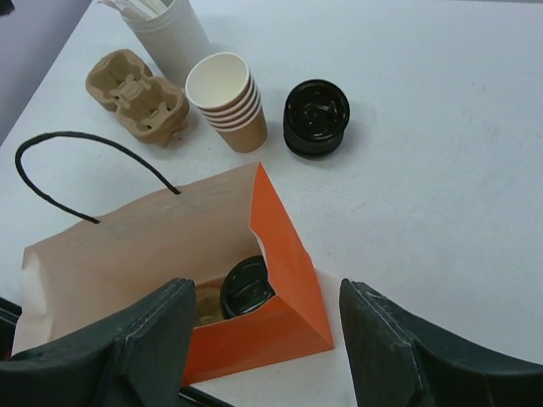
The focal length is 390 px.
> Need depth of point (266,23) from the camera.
About 28.1 inches
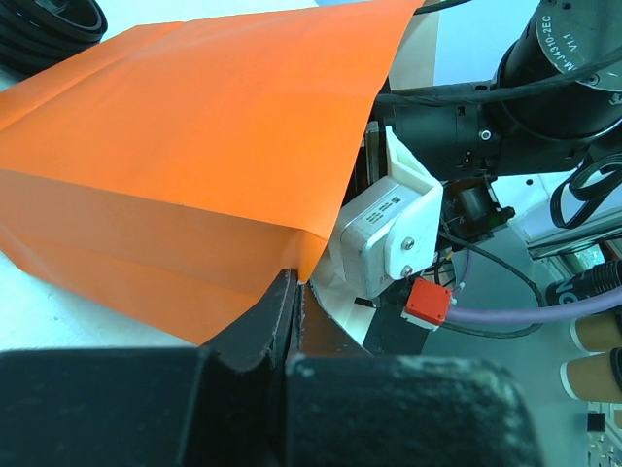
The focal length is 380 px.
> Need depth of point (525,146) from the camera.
About 7.8 inches
